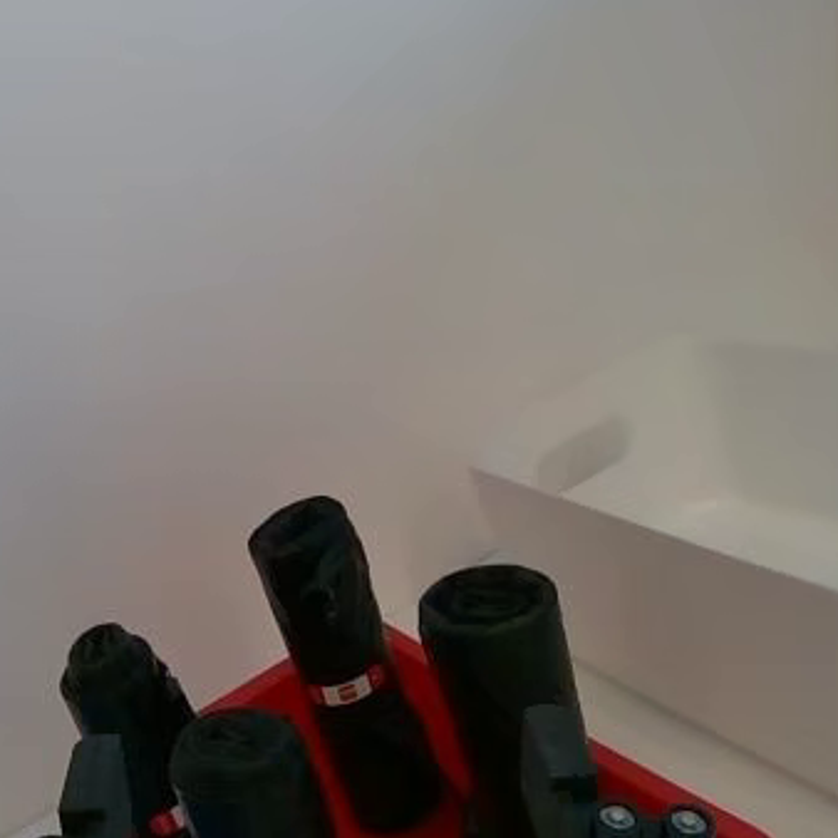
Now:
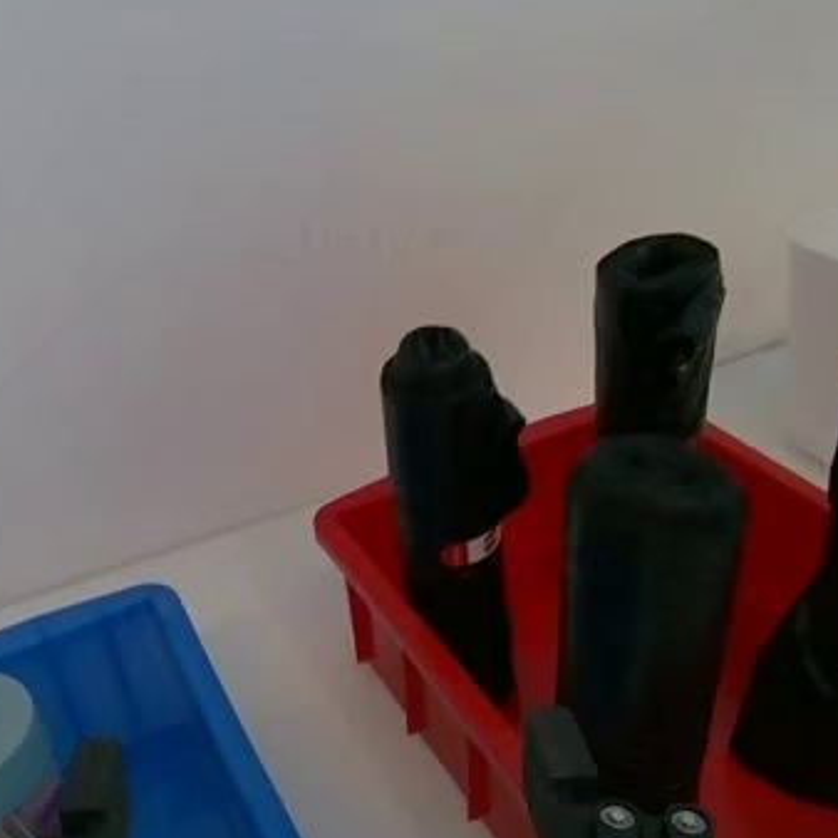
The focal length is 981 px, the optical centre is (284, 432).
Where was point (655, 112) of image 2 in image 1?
[341, 373]
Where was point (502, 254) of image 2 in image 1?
[234, 517]
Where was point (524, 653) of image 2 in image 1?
out of view
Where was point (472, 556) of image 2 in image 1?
[179, 822]
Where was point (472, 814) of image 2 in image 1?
out of view
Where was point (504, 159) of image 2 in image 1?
[213, 440]
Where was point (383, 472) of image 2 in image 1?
hidden
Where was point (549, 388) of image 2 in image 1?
hidden
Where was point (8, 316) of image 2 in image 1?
out of view
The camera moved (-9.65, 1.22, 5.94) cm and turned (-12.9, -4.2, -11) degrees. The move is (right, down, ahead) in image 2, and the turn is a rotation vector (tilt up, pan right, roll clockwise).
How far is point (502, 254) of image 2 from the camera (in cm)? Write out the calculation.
Match in image 1: (234, 517)
Lens distortion: small
Corrected for the turn = (234, 517) rotated by (12.9, 4.2, 11) degrees = (312, 292)
Disparity in x = 312 − 502 = -190 px
Pixels from centre = 312 − 284 = 28 px
Depth = (focal length × move right − pixels from centre × move ahead) / disparity = (981 × (-9.65) − 28 × 5.94) / (-190) = (-9466.65 − 166.32) / (-190) = -9632.97 / (-190) = 50.7 cm
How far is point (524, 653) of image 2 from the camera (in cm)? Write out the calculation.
Match in image 1: out of view, so can't triangulate
Estimated depth ≈ 42.2 cm
